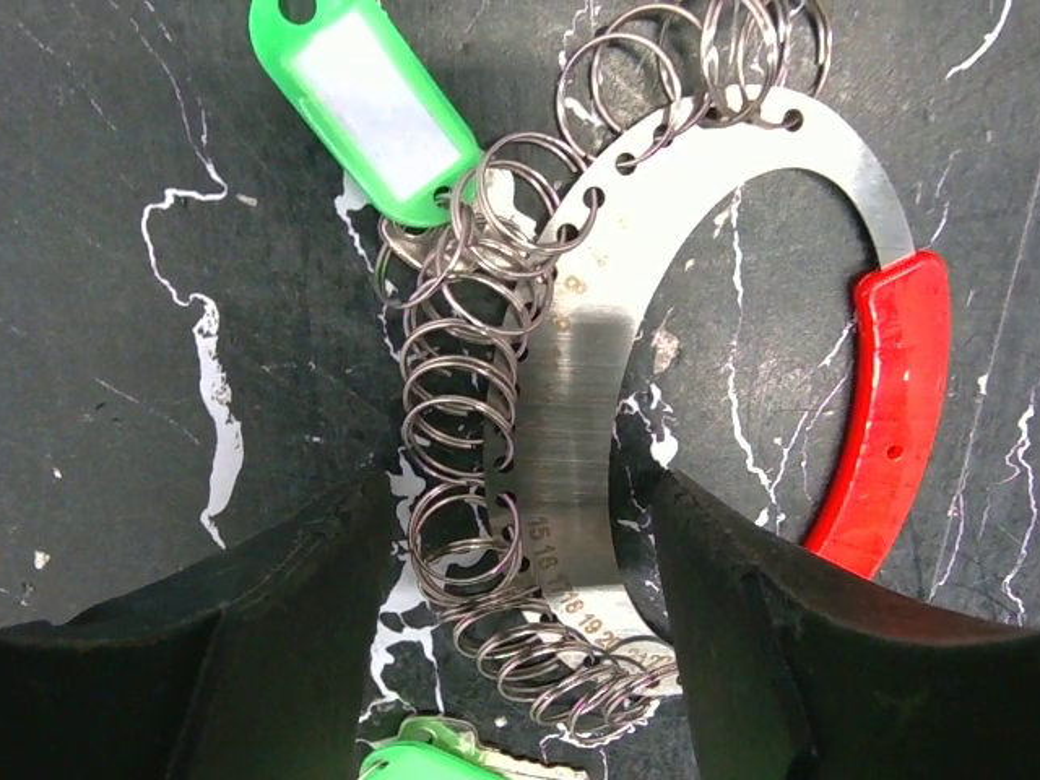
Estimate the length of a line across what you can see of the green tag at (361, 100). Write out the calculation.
True span ≈ 2.1 cm
Edges: (319, 135), (416, 57)
Apparent span = √((416 - 319)² + (135 - 57)²) = 124 px
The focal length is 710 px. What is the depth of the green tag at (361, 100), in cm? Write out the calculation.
Depth = focal length × true span / apparent span = 710 × 2.1 / 124 = 12.0 cm
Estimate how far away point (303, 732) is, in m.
0.090
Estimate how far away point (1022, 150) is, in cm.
13.2
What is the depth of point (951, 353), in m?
0.145
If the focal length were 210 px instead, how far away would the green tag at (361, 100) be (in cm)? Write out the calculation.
Depth = focal length × true span / apparent span = 210 × 2.1 / 124 = 3.6 cm
